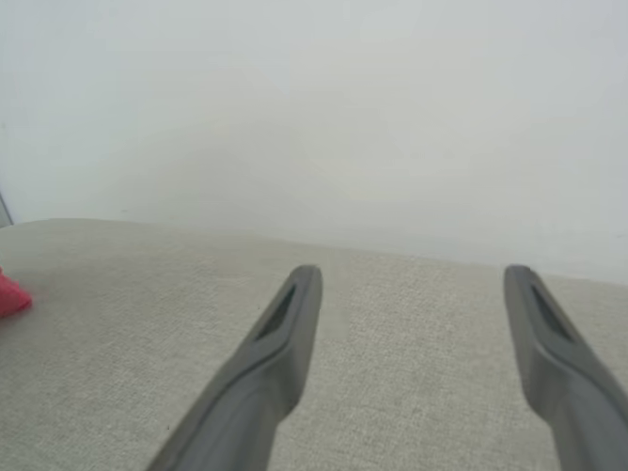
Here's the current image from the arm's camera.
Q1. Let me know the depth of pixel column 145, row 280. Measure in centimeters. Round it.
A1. 43 centimetres

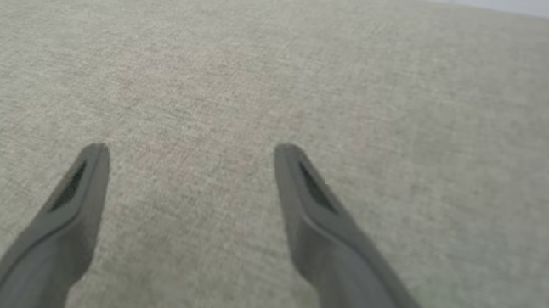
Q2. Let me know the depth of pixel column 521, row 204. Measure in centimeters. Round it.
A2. 12 centimetres

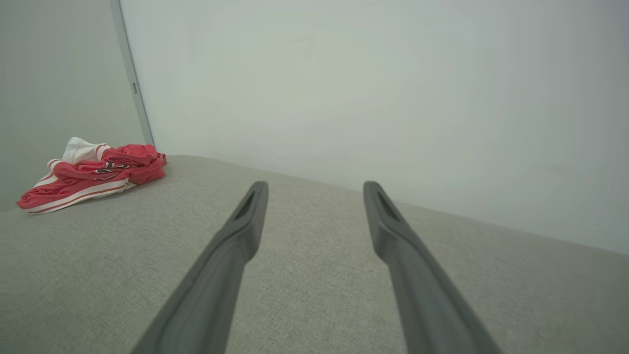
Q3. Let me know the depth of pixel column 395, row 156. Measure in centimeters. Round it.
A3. 55 centimetres

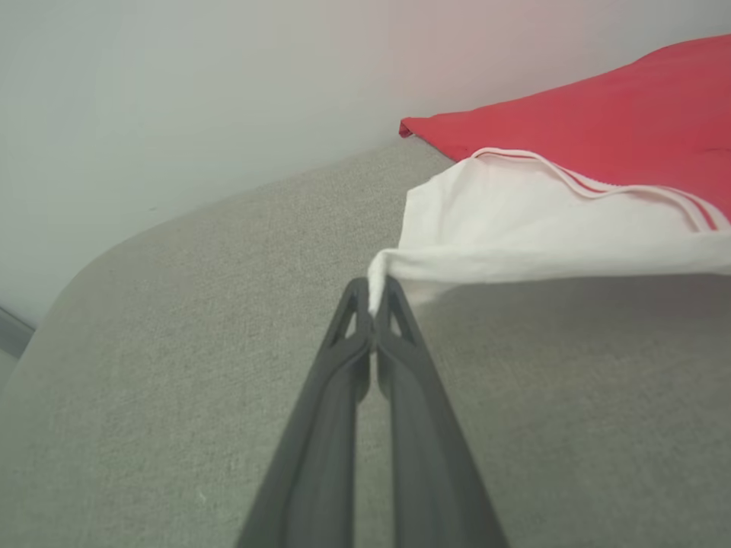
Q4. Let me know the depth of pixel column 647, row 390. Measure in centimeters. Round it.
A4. 14 centimetres

